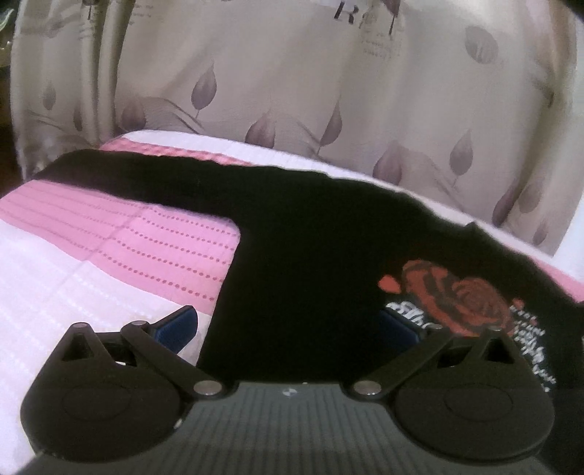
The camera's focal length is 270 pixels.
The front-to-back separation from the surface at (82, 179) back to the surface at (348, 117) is 5.5 in.
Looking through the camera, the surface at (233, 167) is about 14.1 in away.
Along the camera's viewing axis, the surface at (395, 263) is 10.2 in out.
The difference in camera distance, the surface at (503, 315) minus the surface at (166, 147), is -7.8 in.
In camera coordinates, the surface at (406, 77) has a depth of 14.5 in.
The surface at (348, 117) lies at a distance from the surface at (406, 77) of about 5.2 in.
